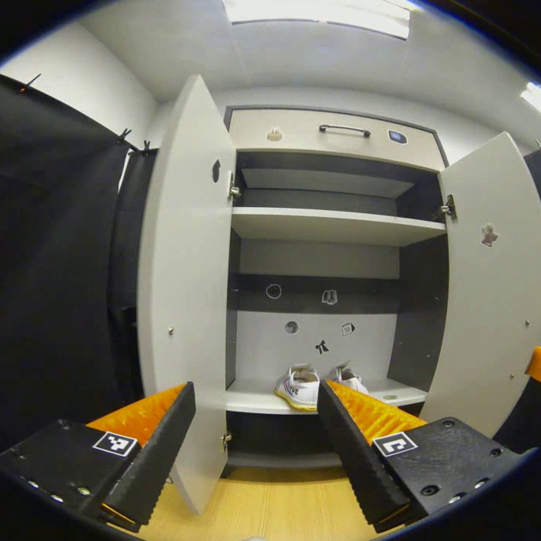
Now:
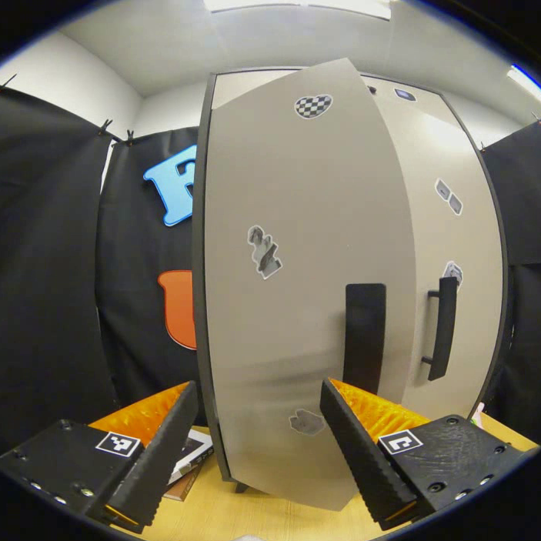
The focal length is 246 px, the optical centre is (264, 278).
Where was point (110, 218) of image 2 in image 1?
[124, 225]
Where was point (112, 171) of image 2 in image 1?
[128, 180]
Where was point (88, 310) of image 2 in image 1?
[99, 307]
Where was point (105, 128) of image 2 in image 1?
[123, 137]
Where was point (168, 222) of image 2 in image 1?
hidden
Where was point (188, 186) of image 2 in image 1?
hidden
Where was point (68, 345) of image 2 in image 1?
[79, 337]
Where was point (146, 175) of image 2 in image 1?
hidden
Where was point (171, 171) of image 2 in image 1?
hidden
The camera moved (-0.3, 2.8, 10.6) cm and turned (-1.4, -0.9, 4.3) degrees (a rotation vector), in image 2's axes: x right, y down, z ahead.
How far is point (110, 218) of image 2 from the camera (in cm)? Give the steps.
Match in image 1: (124, 225)
Lens distortion: too large to triangulate
Depth by eye ≈ 73.7 cm
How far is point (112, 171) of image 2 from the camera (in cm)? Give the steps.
Match in image 1: (128, 180)
Lens distortion: too large to triangulate
Depth by eye ≈ 74.7 cm
